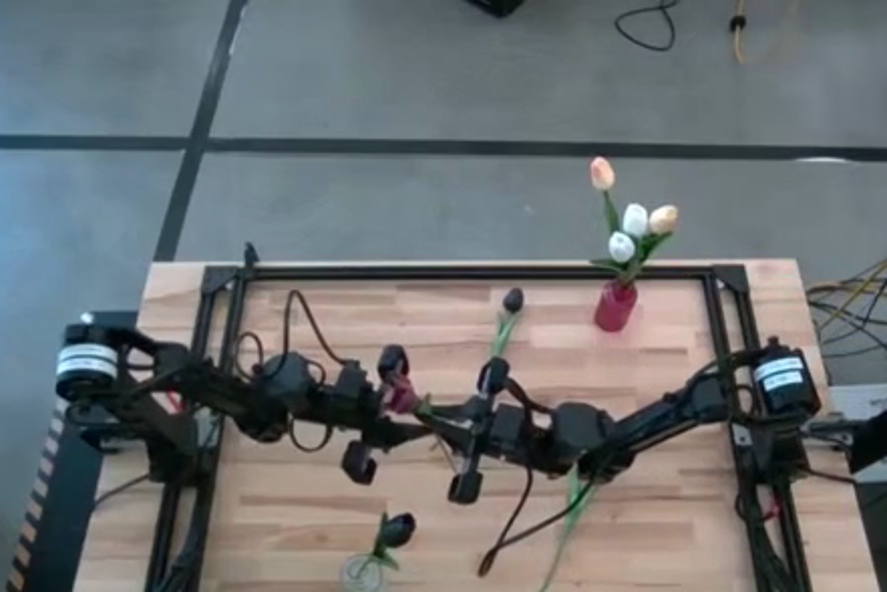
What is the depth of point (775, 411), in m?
0.691
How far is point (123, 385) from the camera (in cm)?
73.3
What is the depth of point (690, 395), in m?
0.725
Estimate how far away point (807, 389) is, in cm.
68.1
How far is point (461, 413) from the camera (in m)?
0.804
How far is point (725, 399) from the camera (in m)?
0.707
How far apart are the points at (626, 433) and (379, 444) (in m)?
0.314
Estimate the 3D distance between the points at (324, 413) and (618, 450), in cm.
38.5
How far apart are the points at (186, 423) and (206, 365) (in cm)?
18.2
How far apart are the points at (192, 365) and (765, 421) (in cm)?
64.5
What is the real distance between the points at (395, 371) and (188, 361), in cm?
27.0
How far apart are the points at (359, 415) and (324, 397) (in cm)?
6.1
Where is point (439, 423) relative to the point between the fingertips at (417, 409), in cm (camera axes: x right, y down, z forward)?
2.8, 1.7, -0.7
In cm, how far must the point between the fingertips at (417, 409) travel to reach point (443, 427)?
4.1
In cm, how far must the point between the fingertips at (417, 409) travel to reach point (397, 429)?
4.6
